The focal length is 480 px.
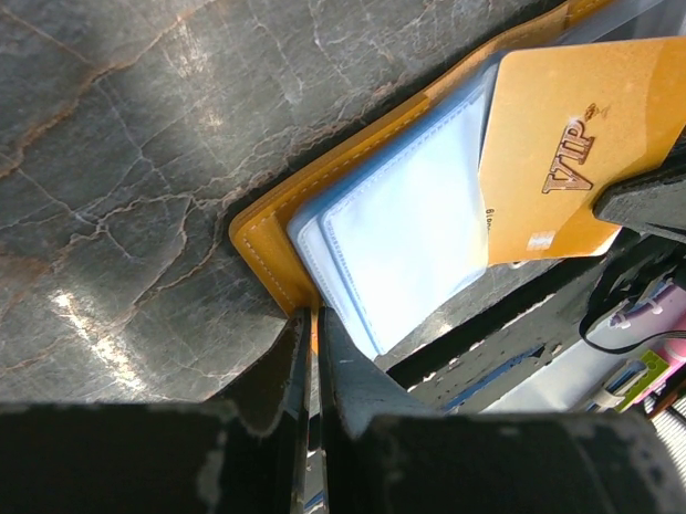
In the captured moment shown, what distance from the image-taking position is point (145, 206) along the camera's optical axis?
0.317 feet

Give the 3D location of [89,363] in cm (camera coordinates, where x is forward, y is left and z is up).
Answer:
(11.5, 6.3, -2.6)

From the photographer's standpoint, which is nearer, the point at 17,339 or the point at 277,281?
the point at 17,339

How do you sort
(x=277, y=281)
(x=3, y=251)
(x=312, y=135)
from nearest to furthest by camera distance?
1. (x=3, y=251)
2. (x=312, y=135)
3. (x=277, y=281)

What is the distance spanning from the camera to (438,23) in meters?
0.111

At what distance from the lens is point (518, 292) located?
264 mm

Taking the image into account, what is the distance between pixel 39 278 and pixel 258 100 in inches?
2.24

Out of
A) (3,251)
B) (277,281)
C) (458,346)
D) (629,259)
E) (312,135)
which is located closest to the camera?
(3,251)

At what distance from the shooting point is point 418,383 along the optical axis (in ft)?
0.838

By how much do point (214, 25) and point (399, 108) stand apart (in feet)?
0.169

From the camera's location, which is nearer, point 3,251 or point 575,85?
point 3,251

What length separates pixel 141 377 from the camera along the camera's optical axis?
0.423ft

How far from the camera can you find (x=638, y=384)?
67.1 cm

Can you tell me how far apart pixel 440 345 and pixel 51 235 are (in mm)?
200

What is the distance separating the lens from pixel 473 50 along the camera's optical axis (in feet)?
0.401

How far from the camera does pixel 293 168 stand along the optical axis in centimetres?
11.3

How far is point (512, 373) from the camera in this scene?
33.5 centimetres

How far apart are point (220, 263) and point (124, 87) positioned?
0.050 m

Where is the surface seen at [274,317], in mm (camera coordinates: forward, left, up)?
(147, 21, -19)

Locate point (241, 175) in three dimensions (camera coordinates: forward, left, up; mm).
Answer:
(106, 23, 18)

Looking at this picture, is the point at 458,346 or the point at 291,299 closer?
the point at 291,299

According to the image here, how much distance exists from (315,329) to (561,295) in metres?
0.214

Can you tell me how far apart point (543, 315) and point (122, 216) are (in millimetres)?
271
